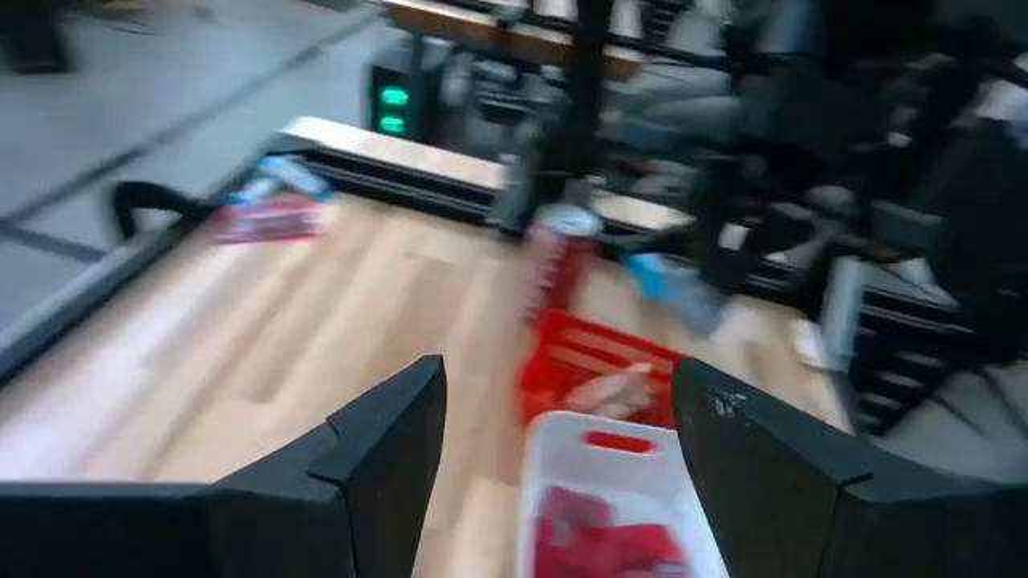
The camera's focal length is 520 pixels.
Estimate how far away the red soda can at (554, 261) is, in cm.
50.3
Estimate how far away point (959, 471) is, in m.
1.630
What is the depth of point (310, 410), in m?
0.432
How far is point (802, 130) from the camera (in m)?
0.264
